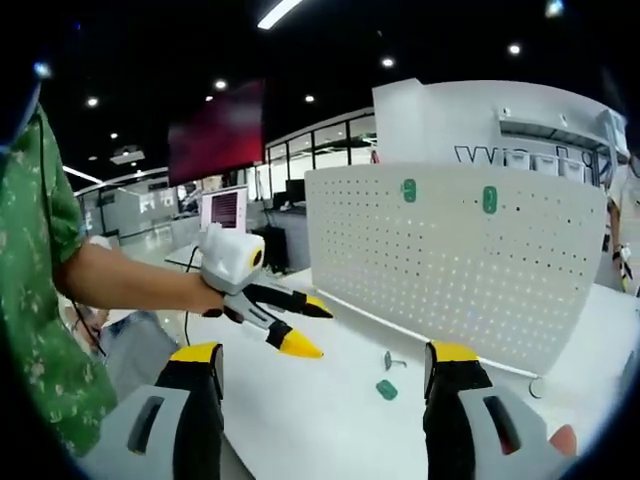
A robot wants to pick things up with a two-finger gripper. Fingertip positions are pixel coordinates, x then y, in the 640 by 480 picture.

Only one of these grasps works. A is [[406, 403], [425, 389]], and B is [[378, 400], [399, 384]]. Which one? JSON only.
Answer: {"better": "B", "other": "misses"}

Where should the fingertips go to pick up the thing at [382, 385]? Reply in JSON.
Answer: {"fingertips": [[376, 395], [396, 385]]}

